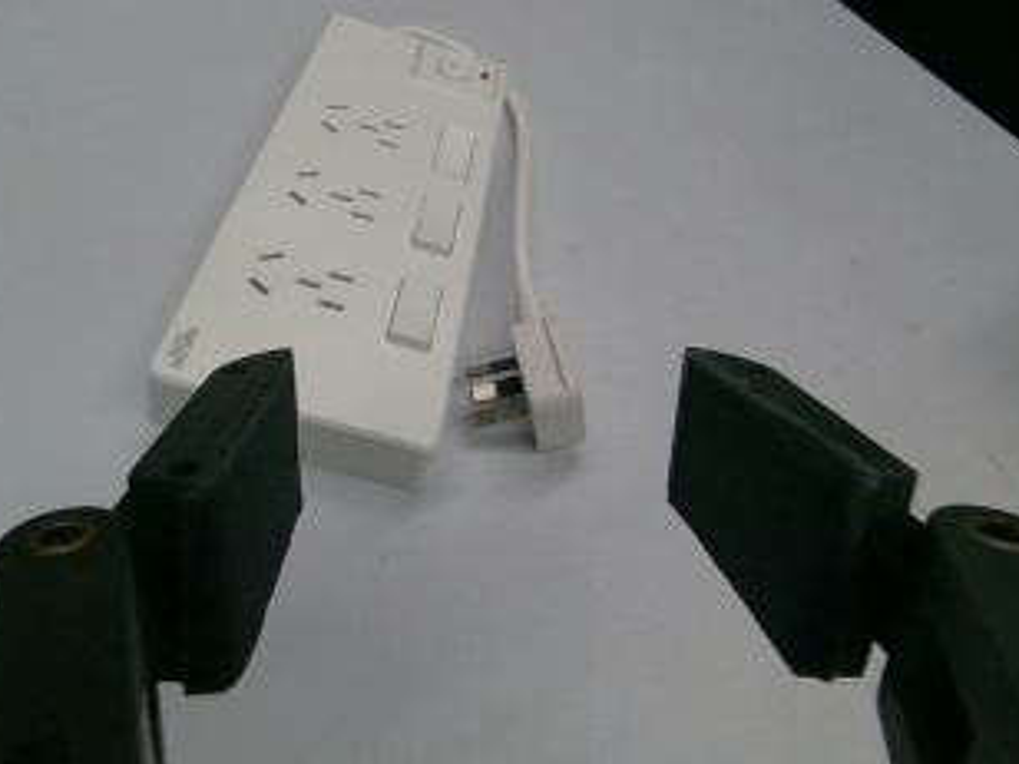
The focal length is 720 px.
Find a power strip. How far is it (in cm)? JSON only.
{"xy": [335, 272], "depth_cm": 23.5}
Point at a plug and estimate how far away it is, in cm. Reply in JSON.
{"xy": [524, 388], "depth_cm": 22.4}
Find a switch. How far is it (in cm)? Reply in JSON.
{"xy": [418, 296], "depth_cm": 23.5}
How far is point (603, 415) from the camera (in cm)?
25.8
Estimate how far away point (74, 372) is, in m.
0.22
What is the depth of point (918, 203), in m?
0.40
